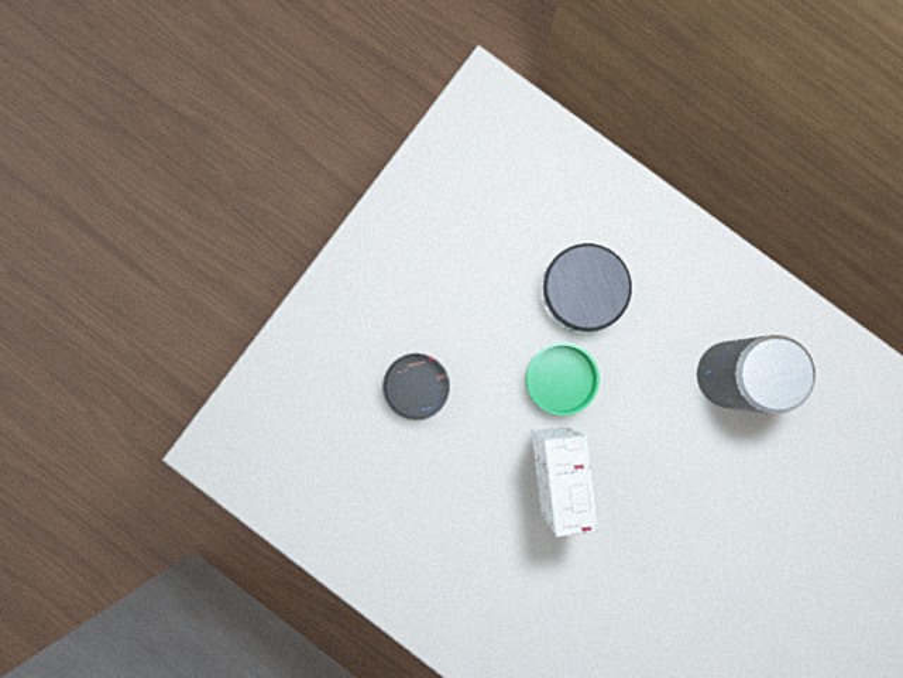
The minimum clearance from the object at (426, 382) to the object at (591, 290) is 11.4 cm.
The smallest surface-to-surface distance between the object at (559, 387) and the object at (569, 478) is 1.2 cm.
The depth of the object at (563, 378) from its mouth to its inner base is 2.5 cm.
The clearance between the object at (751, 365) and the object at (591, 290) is 8.9 cm.
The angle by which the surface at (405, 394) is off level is 0°.
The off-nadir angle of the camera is 3°.
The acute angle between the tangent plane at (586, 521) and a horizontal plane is 0°.
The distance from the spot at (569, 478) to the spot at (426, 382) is 19.1 cm.
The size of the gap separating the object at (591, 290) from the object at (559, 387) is 1.3 cm.
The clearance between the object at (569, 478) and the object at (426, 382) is 8.8 cm.
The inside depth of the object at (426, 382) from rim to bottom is 1.8 cm.
